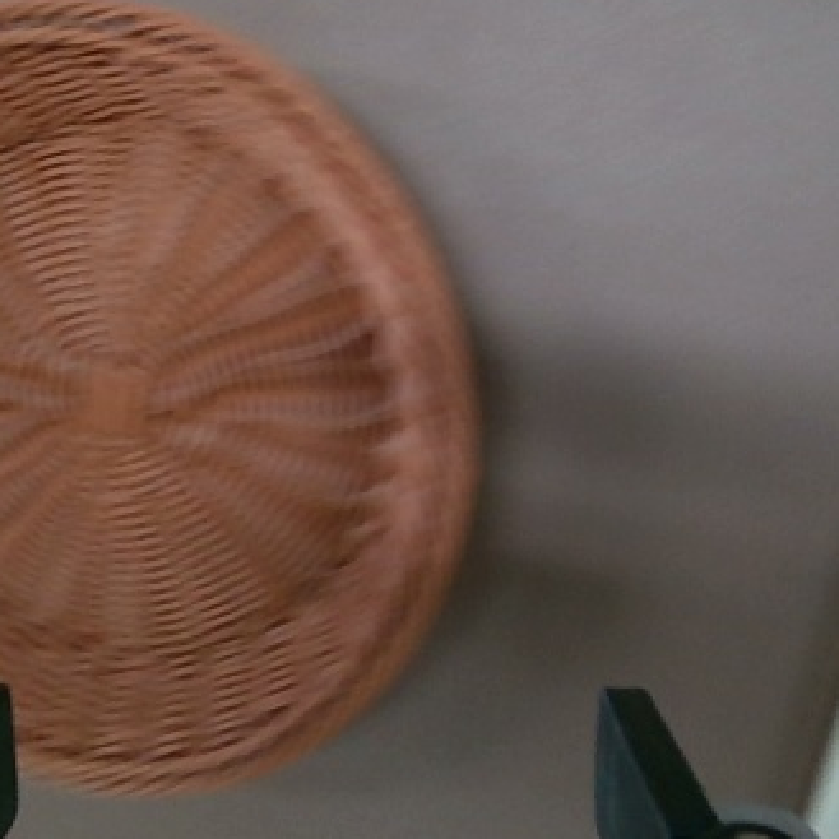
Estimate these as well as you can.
end effector aim correction toward the woven basket at (110,368) (centimetres): left by 9.6, up by 1.9
the woven basket at (110,368) distance along gripper axis (centimetres): 23.7
